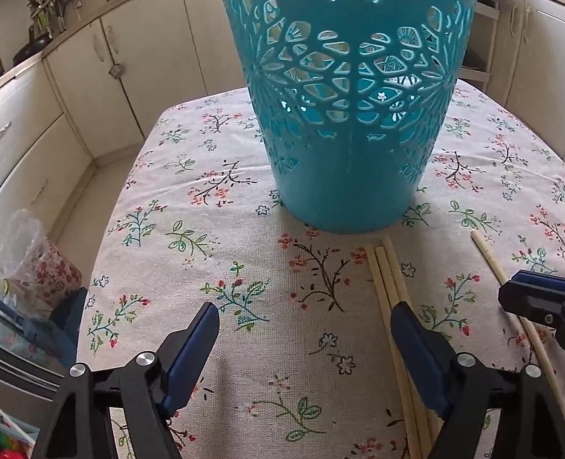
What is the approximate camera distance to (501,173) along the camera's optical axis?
0.17 m

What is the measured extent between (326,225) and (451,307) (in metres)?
0.09

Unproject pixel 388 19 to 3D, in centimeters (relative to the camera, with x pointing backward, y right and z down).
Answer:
(-5.7, 3.1, -6.6)

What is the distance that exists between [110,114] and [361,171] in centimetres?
128.5

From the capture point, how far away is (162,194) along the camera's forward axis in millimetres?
205

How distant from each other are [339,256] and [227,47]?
100.2cm

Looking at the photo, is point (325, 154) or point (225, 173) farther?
point (225, 173)

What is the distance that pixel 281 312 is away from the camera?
13.1 centimetres

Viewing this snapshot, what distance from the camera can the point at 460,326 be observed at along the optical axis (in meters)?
0.11

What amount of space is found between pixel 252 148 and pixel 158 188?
92 mm

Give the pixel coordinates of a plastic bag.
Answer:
[36,258]

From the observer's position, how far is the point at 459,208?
15.6 cm

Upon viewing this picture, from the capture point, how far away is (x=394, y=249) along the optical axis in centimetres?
14.6

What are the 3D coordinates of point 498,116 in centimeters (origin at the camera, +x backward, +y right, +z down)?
(-23.7, 28.4, -15.6)

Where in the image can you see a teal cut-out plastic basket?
[350,100]

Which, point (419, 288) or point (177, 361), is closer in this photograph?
point (177, 361)

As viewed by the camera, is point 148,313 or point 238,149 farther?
point 238,149

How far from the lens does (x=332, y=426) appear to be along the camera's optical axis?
8.9cm

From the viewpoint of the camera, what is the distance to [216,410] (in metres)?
0.10
